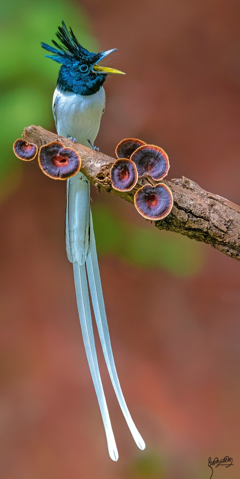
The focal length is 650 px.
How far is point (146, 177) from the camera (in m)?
0.525
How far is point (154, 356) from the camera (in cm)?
85.1
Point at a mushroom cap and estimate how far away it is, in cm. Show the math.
Pixel: (59, 161)
Endpoints: (39, 153), (79, 169)
Span in pixels = √((79 - 39)² + (169 - 153)²) = 43 px
Real span ≈ 3.5 cm
Depth = focal length × real span / span in pixels = 650 × 3.5 / 43 = 52.9 cm
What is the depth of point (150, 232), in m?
0.852
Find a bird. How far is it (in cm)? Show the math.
Pixel: (77, 215)
Endpoints: (64, 24), (115, 460)
Span in pixels = √((115 - 64)² + (460 - 24)²) = 439 px
Real span ≈ 44.8 cm
Depth = focal length × real span / span in pixels = 650 × 44.8 / 439 = 66.3 cm
